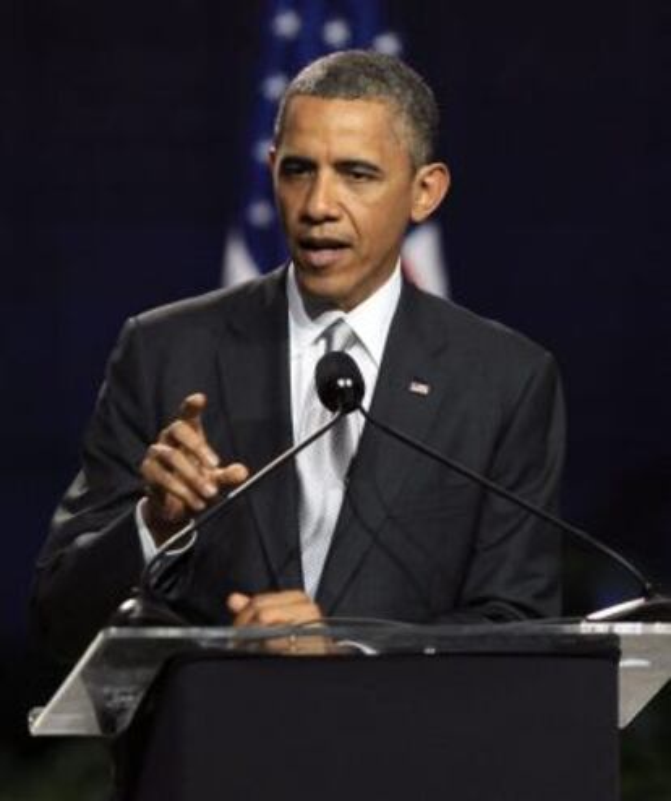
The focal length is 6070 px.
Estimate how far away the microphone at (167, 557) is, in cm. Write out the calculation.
Opposite edges: (355, 360), (135, 623)
Physical span across the line of sight ≈ 36.1 cm
Span in pixels = sqrt((355 - 135)^2 + (623 - 360)^2) = 343 px
Distance from the camera = focal length * physical span / span in pixels = 6070 * 36.1 / 343 = 638.9 cm
